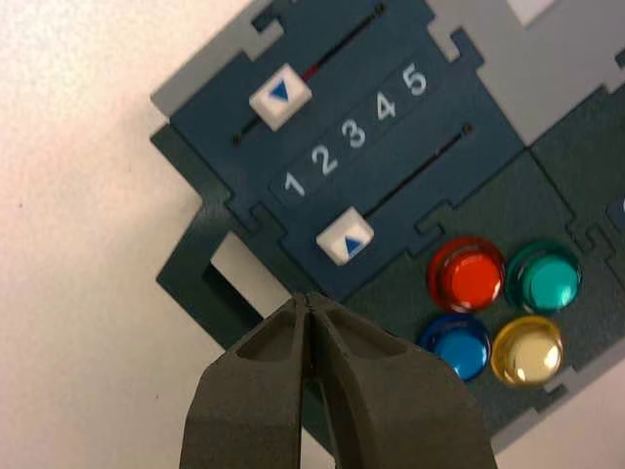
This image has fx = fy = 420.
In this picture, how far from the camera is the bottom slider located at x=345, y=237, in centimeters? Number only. 15.7
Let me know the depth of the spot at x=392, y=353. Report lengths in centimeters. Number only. 9.3
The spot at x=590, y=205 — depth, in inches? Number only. 7.2
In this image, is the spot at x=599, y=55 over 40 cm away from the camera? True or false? false
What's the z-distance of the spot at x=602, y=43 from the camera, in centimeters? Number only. 17.1
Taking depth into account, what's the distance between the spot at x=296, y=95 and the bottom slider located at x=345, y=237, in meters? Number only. 0.053
